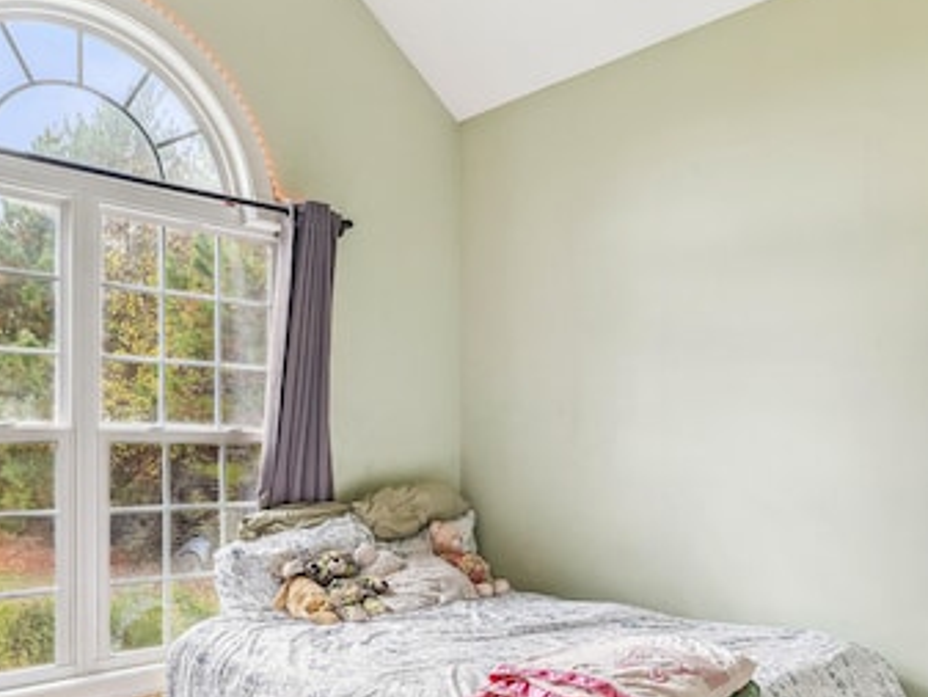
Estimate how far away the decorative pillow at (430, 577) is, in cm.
323.7
